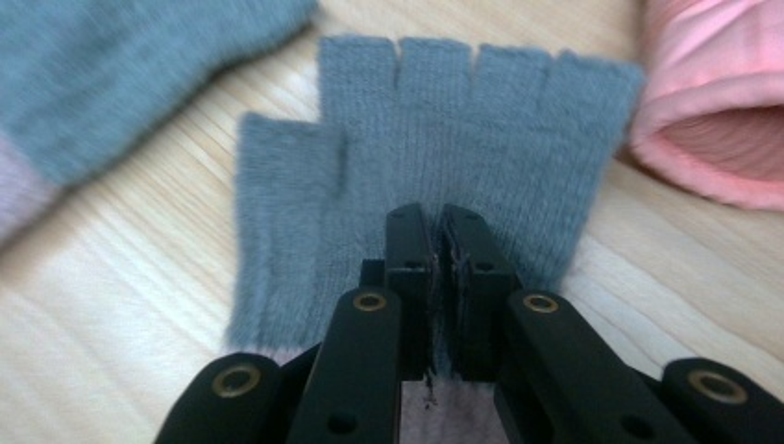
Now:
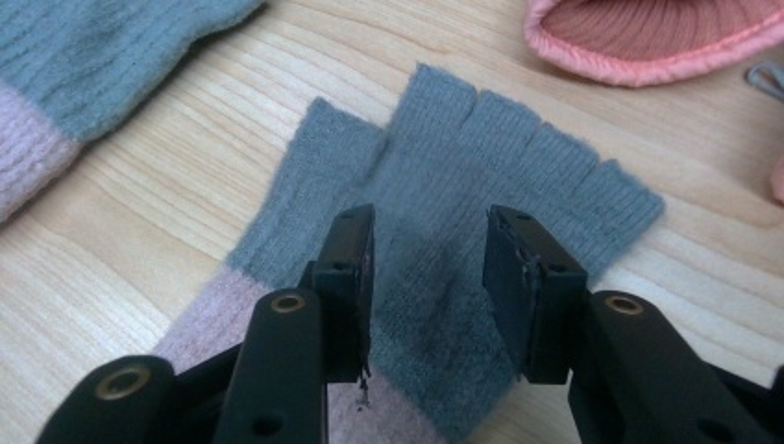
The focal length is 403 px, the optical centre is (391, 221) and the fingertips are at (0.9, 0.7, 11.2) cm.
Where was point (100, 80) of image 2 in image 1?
[94, 108]
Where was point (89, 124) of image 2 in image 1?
[75, 166]
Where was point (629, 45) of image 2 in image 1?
[754, 164]
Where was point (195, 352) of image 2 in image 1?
out of view
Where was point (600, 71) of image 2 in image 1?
[708, 186]
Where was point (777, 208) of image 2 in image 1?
out of view
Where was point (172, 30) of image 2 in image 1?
[189, 51]
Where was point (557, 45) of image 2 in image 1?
[668, 153]
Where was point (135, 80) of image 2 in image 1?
[138, 114]
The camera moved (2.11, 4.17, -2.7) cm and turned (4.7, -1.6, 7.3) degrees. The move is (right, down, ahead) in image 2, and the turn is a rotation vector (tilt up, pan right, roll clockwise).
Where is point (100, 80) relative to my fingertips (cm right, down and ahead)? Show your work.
Same point in image 1: (94, 108)
Lens distortion: small
Without the rotation = (94, 108) rotated by (-4.7, 1.6, -7.3) degrees = (106, 181)
Shift in y = 181 - 80 = 101 px
Pixels from centre = 181 - 221 = -40 px
Depth = (focal length * move down - pixels from centre * move ahead) / shift = (403 * 4.17 - (-40) * (-2.7)) / 101 = (1680.51 - 108) / 101 = 1572.51 / 101 = 15.6 cm
Right of the camera = (x - centre x) * depth / focal length = (100 - 391) * 15.6 / 403 = -11.3 cm
Down from the camera = (y - centre y) * depth / focal length = (80 - 221) * 15.6 / 403 = -5.5 cm
From the fingertips = (right, down, depth) - fingertips = (-11.3, -5.5, 15.6) - (0.9, 0.7, 11.2) = (-12.2, -6.2, 4.4) cm
Between the fingers? no
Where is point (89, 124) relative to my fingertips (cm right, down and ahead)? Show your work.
Same point in image 1: (75, 166)
Lens distortion: small
Without the rotation = (75, 166) rotated by (-4.7, 1.6, -7.3) degrees = (92, 239)
Shift in y = 239 - 124 = 115 px
Pixels from centre = 239 - 221 = 18 px
Depth = (focal length * move down - pixels from centre * move ahead) / shift = (403 * 4.17 - 18 * (-2.7)) / 115 = (1680.51 - (-48.6)) / 115 = 1729.11 / 115 = 15.0 cm
Right of the camera ~ -11.4 cm
Down from the camera ~ -3.6 cm
From the fingertips = (right, down, depth) - fingertips = (-11.4, -3.6, 15.0) - (0.9, 0.7, 11.2) = (-12.3, -4.3, 3.8) cm
Between the fingers? no
